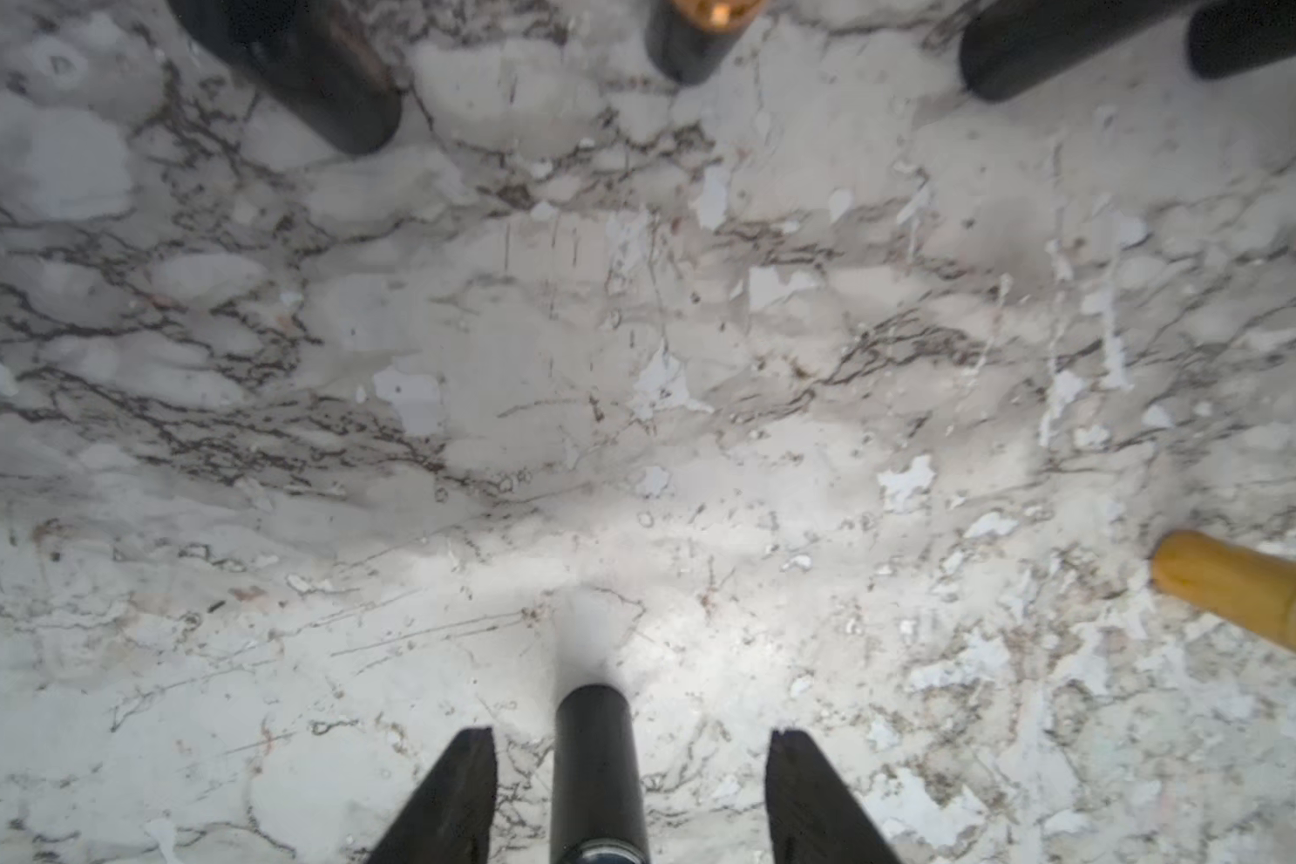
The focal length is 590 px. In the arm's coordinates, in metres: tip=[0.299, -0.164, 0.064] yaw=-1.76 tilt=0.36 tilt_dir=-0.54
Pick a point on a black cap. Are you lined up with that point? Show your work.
Black cap: at (600, 794)
Where the gripper would land: (598, 605)
Offset right in the image ≈ -0.003 m
Offset up in the image ≈ -0.024 m
Image right, in the arm's axes = (cos(yaw), sin(yaw)) = (cos(-1.76), sin(-1.76)) = (-0.188, -0.982)
Image up, in the arm's axes = (-sin(yaw), cos(yaw)) = (0.982, -0.188)
Move = offset right × image right + offset up × image up = -0.003 × (-0.188, -0.982) + (-0.024) × (0.982, -0.188) = (-0.023, 0.007) m
Target = tip + move = (0.299, -0.164) + (-0.023, 0.007) = (0.276, -0.157) m
Distance to move = √((-0.023)² + 0.007²) = 0.024 m
Lined up (within 0.02 m)? 0.024 ≥ 0.02, so no
